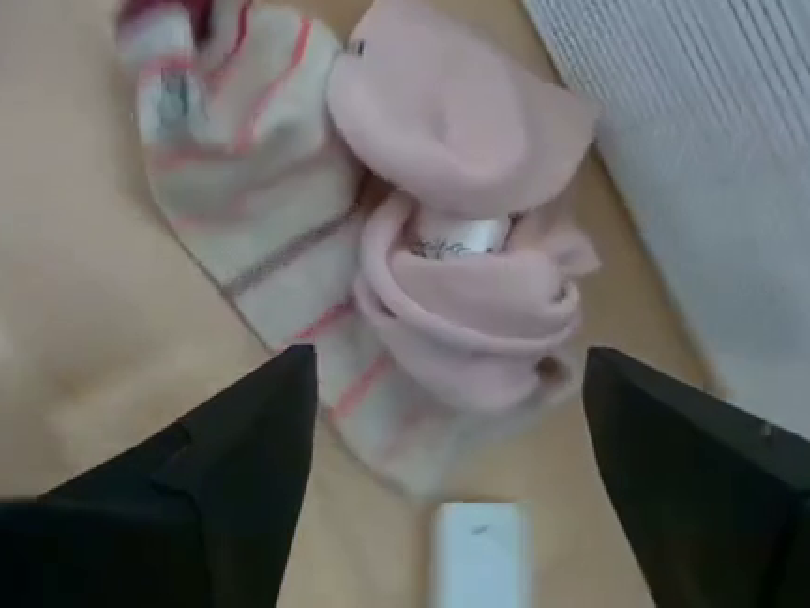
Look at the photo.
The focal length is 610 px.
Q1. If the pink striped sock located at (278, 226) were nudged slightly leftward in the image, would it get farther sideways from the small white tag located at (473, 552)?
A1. yes

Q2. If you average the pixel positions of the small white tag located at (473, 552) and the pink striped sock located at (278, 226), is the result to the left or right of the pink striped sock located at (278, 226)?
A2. right

